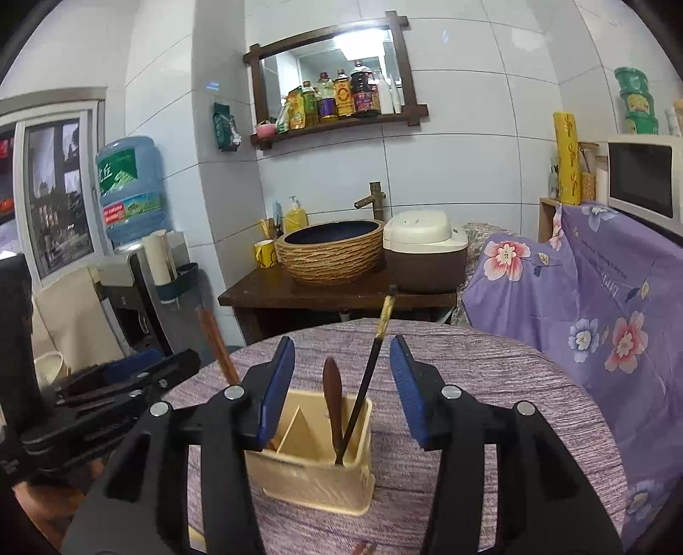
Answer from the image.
The distance from the camera to the spot at <274, 117> is 1.037 m.
Judging by eye, the spot at <240, 195> is 1.006 m from the camera.
The direct distance between the spot at <400, 54> and the spot at <383, 484> works out to 1.276 m.
From the viewpoint of this photo, the spot at <484, 129> is 0.837 m away.
The camera is separated from the spot at <315, 454> by 0.237 m.
Checking the spot at <383, 484> against the spot at <552, 227>, the farther from the camera turns out to be the spot at <552, 227>.
The distance separating the spot at <484, 129> and the spot at <274, 117> is roughly 0.932 m.
